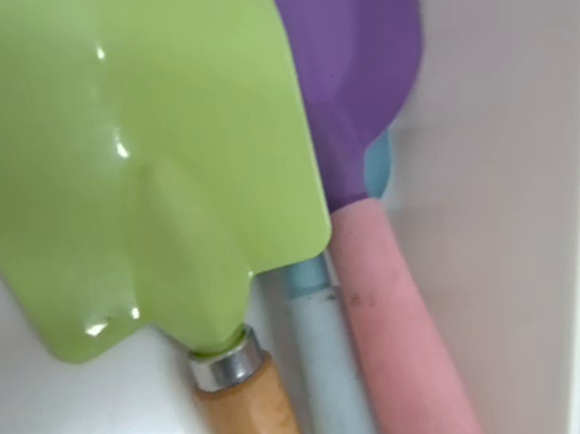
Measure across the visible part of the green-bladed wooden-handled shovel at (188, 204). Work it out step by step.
True size ≈ 7.0 cm
Edge pixels: (13, 290), (311, 144)
Apparent size = sqrt((311 - 13)^2 + (290 - 144)^2) = 332 px
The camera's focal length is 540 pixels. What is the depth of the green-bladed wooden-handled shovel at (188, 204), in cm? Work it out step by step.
Distance = focal length * true size / apparent size = 540 * 7.0 / 332 = 11.4 cm
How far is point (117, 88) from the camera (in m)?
0.107
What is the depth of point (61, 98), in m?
0.104
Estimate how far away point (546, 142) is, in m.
0.127
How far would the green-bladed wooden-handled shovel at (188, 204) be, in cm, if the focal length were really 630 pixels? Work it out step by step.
Distance = focal length * true size / apparent size = 630 * 7.0 / 332 = 13.3 cm
